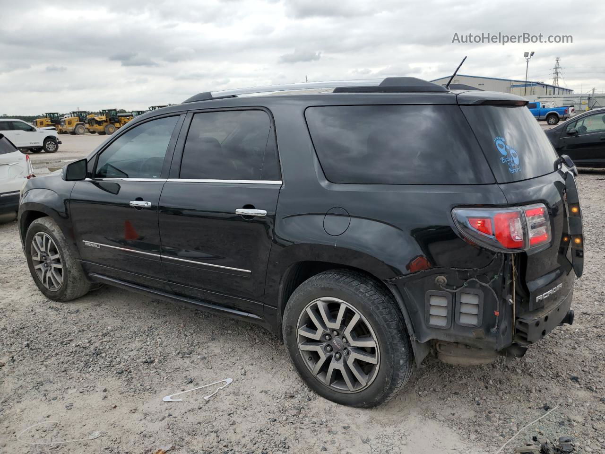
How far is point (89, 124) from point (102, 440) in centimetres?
4208

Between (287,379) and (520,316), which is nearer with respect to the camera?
(520,316)

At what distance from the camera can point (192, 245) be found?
3.40 meters

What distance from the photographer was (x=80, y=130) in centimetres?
4112

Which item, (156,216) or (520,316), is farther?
(156,216)

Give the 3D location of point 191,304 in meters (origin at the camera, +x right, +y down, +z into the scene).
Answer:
(-0.82, 0.58, 3.60)

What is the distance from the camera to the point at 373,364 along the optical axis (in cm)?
274

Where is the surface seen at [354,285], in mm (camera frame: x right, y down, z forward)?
(285, 321, 2678)

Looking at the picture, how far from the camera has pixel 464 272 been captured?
2377 millimetres

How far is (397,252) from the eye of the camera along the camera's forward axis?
2.49m

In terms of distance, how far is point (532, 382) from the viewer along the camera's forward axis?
3.06m

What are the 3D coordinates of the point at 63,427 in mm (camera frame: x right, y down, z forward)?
(-1363, 1145, 2779)

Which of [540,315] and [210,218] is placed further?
[210,218]

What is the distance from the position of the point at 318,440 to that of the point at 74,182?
10.2ft

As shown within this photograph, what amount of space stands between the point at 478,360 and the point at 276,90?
6.96 ft

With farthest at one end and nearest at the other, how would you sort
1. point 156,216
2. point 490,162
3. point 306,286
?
point 156,216, point 306,286, point 490,162

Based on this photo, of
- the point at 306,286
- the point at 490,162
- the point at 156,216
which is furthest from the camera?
the point at 156,216

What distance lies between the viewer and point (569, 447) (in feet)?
8.05

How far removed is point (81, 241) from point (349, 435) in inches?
114

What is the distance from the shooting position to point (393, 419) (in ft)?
9.09

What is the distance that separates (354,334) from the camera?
276 centimetres

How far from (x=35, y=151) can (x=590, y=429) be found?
27683 millimetres

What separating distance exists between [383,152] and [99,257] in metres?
2.72
